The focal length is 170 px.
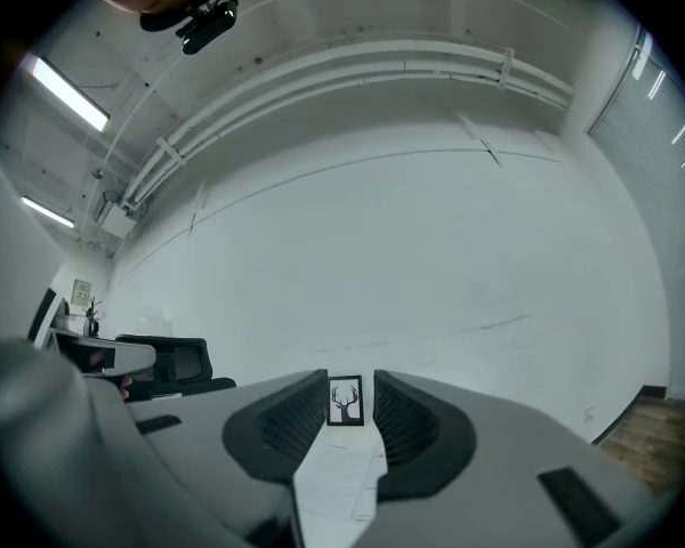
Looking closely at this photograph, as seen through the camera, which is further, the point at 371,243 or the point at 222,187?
the point at 222,187

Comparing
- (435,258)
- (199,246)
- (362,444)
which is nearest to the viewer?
(362,444)

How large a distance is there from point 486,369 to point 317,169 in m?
1.467

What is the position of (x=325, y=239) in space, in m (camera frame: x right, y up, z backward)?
(-0.087, 0.183, -0.895)

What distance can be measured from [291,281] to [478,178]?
124.4 cm

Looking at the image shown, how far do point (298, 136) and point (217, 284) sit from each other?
56.60 inches

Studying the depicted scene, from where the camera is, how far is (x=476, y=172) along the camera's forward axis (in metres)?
0.823

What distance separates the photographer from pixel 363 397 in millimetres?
592

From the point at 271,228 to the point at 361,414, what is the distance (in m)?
1.081

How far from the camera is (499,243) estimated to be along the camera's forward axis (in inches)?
26.43

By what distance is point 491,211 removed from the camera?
2.393 ft

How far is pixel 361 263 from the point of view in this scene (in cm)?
80.7

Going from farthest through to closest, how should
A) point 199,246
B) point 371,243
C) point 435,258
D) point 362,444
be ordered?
point 199,246
point 371,243
point 435,258
point 362,444

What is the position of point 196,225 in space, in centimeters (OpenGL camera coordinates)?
(-133.6, 46.3, -129.9)

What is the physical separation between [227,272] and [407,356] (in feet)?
3.700

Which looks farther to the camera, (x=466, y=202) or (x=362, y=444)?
(x=466, y=202)

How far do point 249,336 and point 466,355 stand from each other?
3.414 feet

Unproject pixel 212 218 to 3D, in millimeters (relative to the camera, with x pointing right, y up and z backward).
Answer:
(-1098, 483, -1245)

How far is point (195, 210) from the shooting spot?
1.375m

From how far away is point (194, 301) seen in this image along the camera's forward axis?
101.5 centimetres

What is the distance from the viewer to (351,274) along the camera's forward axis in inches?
31.51

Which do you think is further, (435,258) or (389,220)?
(389,220)

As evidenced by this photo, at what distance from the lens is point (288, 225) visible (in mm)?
989
